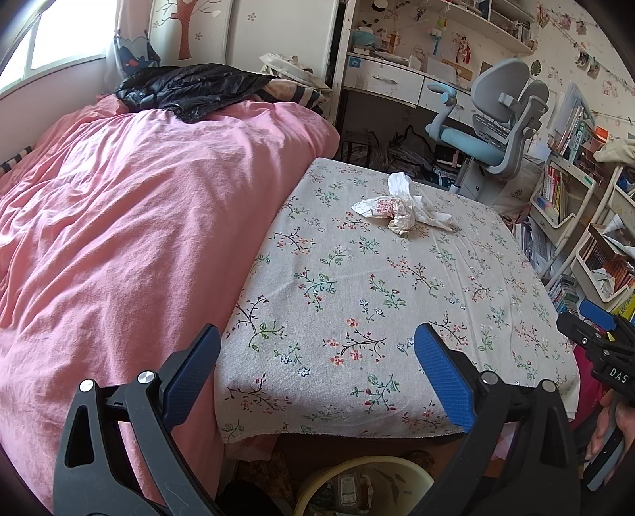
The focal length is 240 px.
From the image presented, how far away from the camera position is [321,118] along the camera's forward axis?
71.0 cm

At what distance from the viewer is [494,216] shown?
1.631 feet

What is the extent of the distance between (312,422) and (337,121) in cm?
148.3

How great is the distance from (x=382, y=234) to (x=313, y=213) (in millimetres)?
110

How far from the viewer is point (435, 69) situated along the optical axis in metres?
1.18

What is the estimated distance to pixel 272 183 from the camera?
38.4cm

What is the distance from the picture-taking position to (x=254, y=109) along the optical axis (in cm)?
60.0

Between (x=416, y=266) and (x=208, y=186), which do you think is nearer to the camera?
(x=208, y=186)

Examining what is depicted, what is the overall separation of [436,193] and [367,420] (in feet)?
1.71

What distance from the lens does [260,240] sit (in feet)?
1.00

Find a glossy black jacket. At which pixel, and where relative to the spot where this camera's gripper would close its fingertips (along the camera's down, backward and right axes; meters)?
(186, 87), offset (-0.649, -0.497, -0.466)

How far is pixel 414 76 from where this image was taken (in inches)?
37.73

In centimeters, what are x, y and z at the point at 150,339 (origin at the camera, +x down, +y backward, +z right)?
(6.4, -15.2, -13.0)

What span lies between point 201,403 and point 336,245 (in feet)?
0.80

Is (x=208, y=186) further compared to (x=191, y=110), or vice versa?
(x=191, y=110)

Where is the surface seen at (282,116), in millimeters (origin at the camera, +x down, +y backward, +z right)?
(-415, -629, -98)

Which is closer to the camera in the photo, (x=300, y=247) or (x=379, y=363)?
(x=379, y=363)

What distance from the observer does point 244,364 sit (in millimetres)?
182
